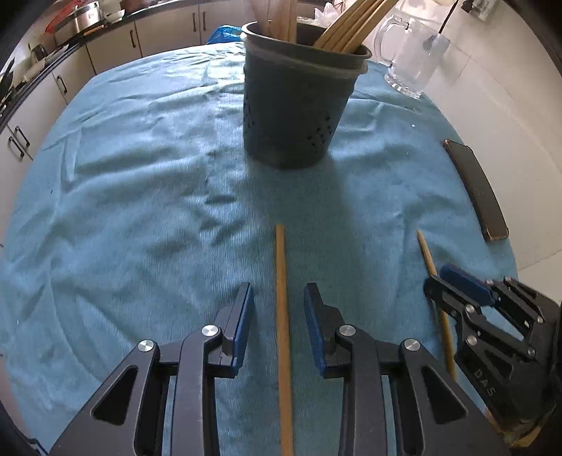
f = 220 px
**How far does the dark utensil holder located at (298, 108) lie from the point of view of this shot?**
Looks like 114 millimetres.

**What depth does the camera see the spot at (312, 272) at?**
I'd say 139 millimetres.

**How far away from the viewer does the spot at (241, 188) sit?**
Roughly 157 millimetres.

**From this vantage point, how far off is the spot at (442, 190)?**
Estimated at 191 millimetres.

